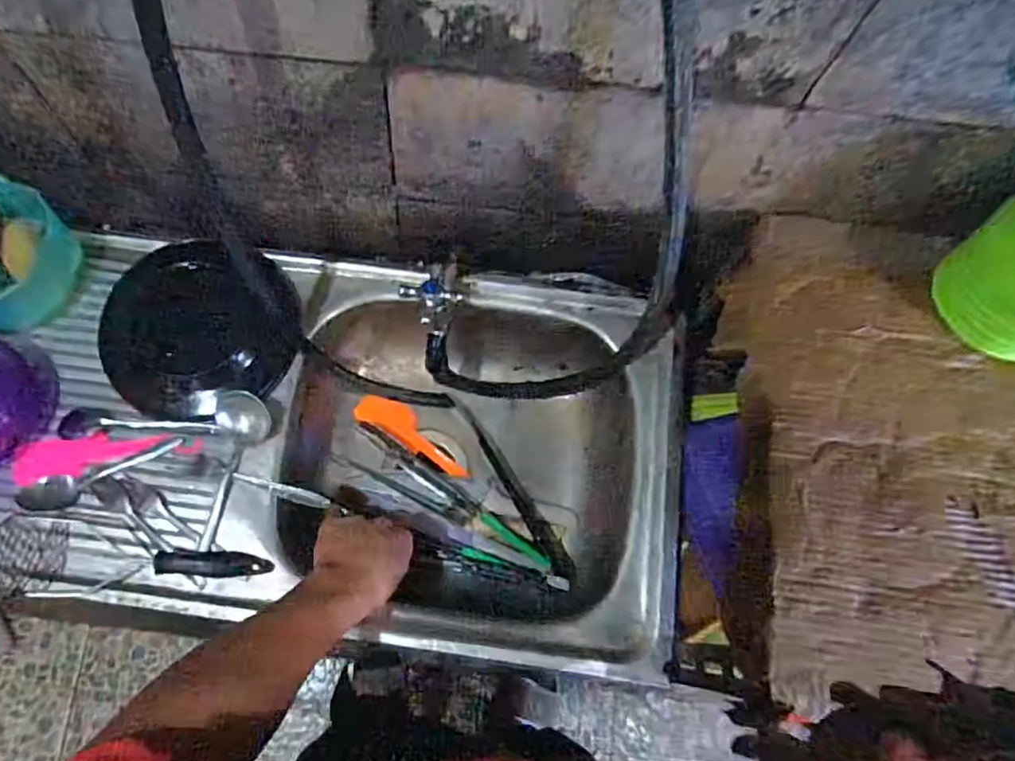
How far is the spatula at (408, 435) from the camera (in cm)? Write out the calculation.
Endpoints: (353, 407), (469, 474)
Physical span ≈ 16.6 cm
Apparent span = √((469 - 353)² + (474 - 407)²) = 134 px
Focal length ≈ 600 px
Depth = focal length × physical span / apparent span = 600 × 16.6 / 134 = 74.3 cm
